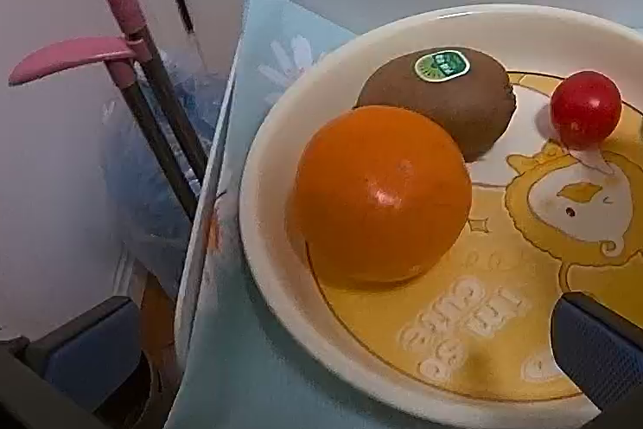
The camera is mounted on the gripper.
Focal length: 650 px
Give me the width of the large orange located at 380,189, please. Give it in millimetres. 60 millimetres.
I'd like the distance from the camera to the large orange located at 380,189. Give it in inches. 7.9 inches.
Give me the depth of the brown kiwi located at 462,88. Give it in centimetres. 24.5 centimetres.
